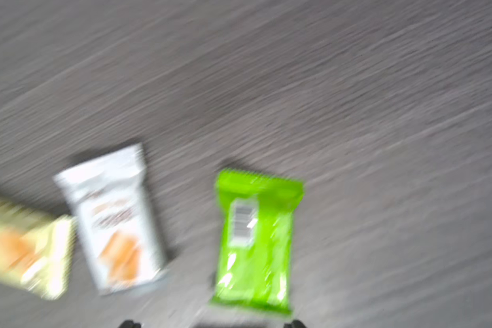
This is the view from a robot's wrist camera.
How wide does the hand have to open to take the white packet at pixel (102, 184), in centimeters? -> 5.1 cm
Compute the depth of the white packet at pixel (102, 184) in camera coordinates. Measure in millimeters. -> 175 mm
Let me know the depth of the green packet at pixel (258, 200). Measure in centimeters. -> 16.6 cm
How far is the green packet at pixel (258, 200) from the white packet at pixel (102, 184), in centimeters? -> 10.2 cm
